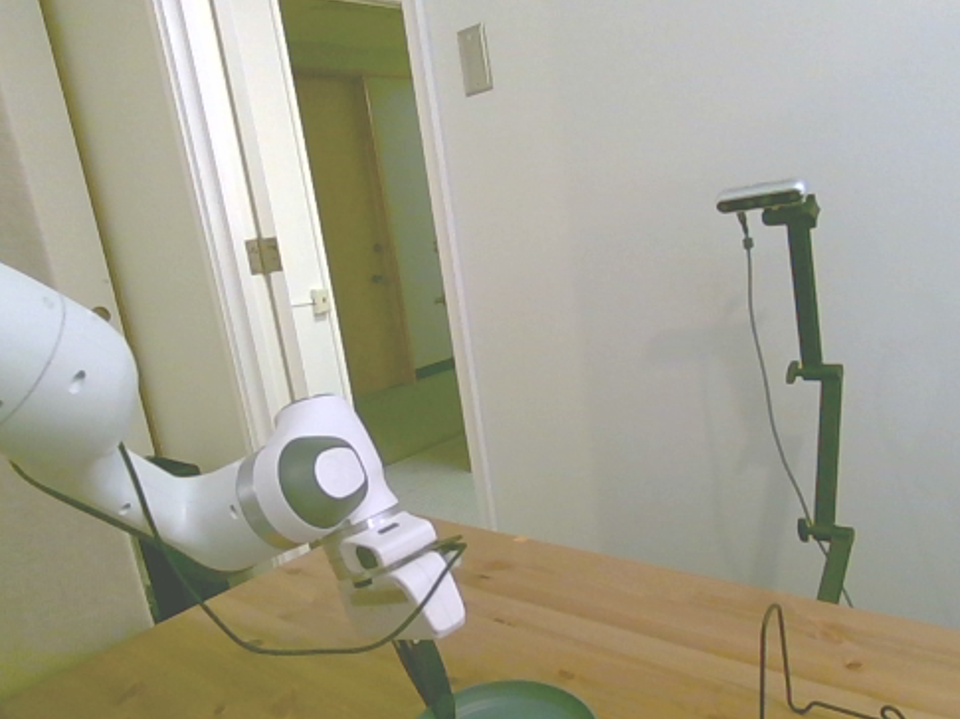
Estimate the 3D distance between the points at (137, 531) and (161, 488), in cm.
4.1
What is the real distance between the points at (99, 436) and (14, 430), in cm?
4.9
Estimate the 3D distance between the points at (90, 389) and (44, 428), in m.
0.036
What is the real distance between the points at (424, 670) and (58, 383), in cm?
44.4
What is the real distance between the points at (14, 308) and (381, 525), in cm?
37.6
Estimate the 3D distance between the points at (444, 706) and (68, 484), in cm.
41.4
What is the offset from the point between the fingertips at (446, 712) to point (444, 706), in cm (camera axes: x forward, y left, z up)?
-1.0, 0.1, 1.0
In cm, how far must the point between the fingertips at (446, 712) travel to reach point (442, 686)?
3.2
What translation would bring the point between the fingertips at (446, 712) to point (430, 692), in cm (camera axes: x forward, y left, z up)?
-1.7, 1.4, 2.6
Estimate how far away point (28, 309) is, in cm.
47.4
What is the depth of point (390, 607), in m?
0.766
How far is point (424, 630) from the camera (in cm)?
72.5
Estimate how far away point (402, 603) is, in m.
0.742
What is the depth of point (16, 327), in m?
0.465
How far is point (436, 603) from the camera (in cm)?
71.2
